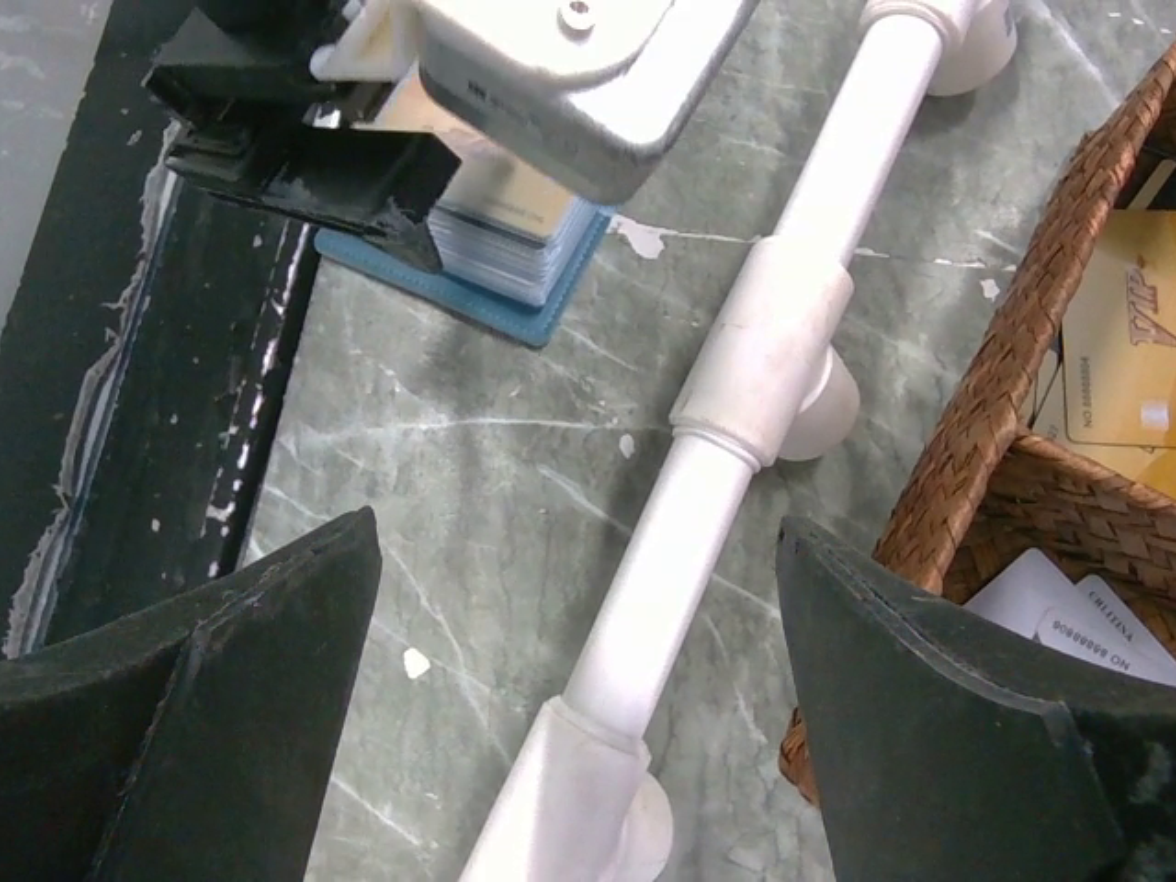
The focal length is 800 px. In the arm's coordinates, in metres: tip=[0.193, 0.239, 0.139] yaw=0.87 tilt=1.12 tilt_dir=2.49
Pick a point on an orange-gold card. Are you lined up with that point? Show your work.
Orange-gold card: at (1158, 357)
Going straight down, the gripper lands at: (612, 571)
Error right in the image: about 0.181 m
Error up in the image: about 0.073 m
Image right, in the arm's axes = (cos(yaw), sin(yaw)) = (cos(0.87), sin(0.87)) = (0.645, 0.764)
Image up, in the arm's axes = (-sin(yaw), cos(yaw)) = (-0.764, 0.645)
Move = error right * image right + error up * image up = 0.181 * (0.645, 0.764) + 0.073 * (-0.764, 0.645) = (0.061, 0.185) m
Target = tip + move = (0.193, 0.239) + (0.061, 0.185) = (0.254, 0.424) m
Distance to move = sqrt(0.061^2 + 0.185^2) = 0.195 m
Lined up (within 0.02 m)? 0.195 >= 0.02, so no
